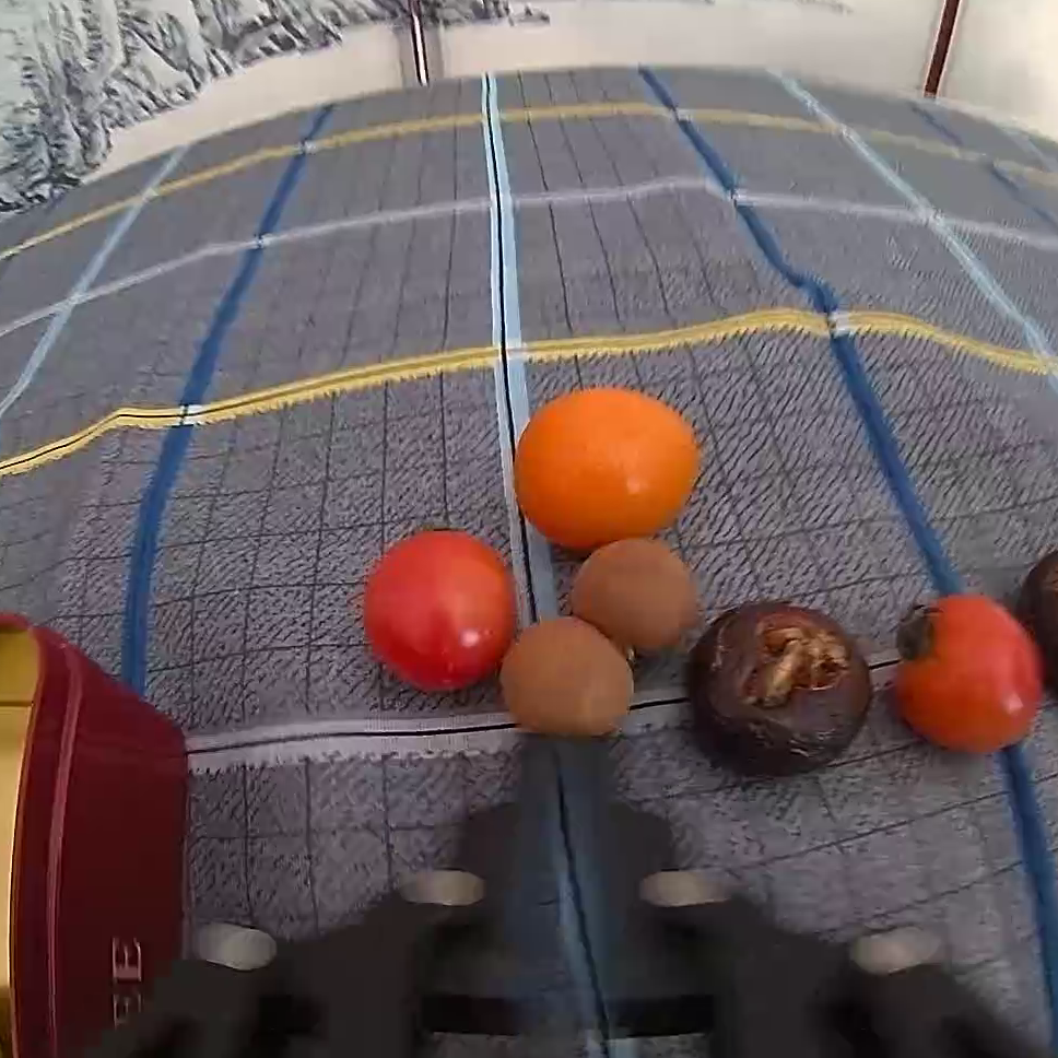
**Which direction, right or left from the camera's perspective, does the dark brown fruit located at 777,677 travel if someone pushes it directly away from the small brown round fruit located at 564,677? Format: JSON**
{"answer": "right"}

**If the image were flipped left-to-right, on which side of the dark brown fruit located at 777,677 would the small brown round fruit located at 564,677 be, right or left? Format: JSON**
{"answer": "right"}

